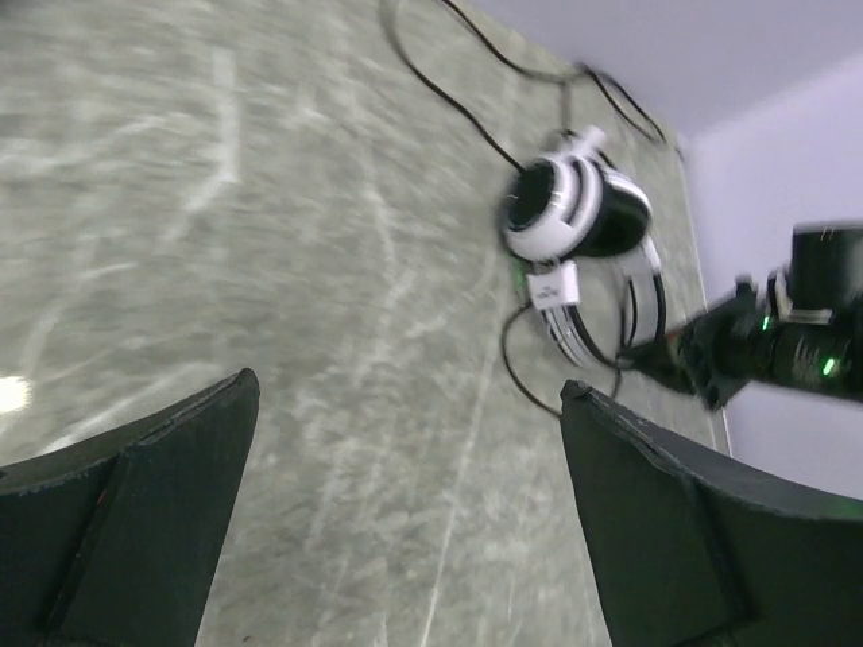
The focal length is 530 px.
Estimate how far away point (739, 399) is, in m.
0.736
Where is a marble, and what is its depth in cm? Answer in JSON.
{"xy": [235, 188], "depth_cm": 35.1}
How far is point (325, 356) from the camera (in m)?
0.365
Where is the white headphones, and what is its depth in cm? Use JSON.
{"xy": [571, 208], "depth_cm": 43.2}
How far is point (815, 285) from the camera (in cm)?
35.9
